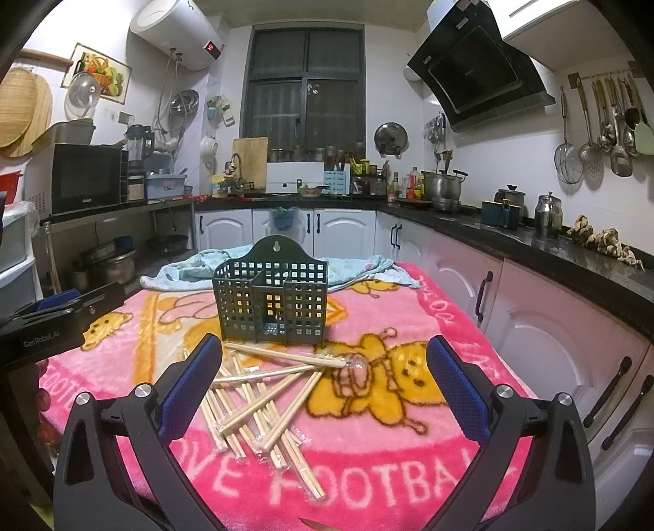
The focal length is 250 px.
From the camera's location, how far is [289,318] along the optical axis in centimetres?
37.1

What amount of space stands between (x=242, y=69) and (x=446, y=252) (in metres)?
2.391

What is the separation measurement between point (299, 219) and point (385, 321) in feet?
4.120

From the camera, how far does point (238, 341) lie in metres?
0.382

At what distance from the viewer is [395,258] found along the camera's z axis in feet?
4.103

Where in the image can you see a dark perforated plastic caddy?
(271,304)

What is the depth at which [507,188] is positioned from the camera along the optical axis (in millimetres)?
990

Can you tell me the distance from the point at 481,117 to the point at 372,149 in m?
1.102

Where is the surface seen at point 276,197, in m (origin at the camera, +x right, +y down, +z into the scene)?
(-0.344, -0.497, 1.707)

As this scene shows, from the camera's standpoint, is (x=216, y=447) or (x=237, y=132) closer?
(x=216, y=447)

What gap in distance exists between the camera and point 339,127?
2020 millimetres

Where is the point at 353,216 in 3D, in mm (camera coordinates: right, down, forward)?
(189, -336, 1612)

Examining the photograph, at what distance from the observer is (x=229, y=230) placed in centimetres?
161.2

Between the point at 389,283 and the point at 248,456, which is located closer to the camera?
the point at 248,456

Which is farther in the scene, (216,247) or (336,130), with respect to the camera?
(336,130)

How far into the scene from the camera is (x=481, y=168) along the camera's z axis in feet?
3.939

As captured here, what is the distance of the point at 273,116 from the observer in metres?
2.051

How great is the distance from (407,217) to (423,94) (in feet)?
5.488
